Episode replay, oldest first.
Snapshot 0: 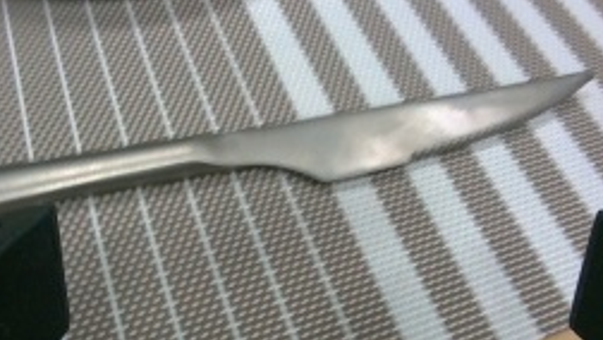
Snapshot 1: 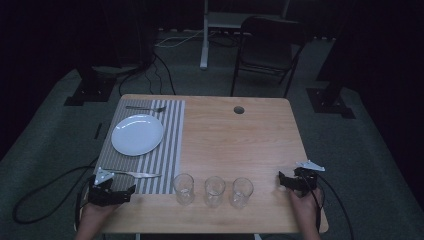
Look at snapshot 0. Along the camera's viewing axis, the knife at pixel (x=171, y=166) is 136 millimeters out.
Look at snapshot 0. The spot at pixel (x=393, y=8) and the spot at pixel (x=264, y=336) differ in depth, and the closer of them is the spot at pixel (x=264, y=336).
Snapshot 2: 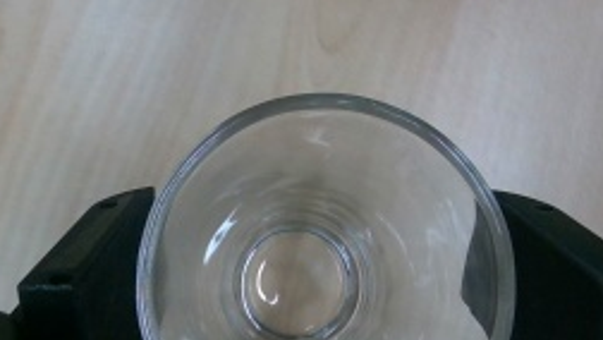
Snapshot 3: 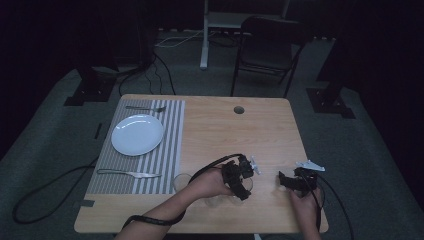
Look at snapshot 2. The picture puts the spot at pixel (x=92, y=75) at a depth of 205 millimeters.
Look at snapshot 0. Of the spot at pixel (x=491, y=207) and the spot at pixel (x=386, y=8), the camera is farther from the spot at pixel (x=386, y=8).
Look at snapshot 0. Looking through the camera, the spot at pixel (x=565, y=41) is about 190 millimeters away.
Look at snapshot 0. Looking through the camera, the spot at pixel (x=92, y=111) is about 149 millimeters away.
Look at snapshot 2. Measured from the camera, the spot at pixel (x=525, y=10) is 222 millimeters away.
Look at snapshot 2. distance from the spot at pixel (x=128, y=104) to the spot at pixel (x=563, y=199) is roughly 174 millimeters
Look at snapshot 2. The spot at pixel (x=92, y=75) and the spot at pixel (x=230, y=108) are 57 millimeters apart.
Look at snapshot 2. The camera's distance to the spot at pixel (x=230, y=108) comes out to 206 millimeters.
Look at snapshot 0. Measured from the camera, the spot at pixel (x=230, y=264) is 129 millimeters away.
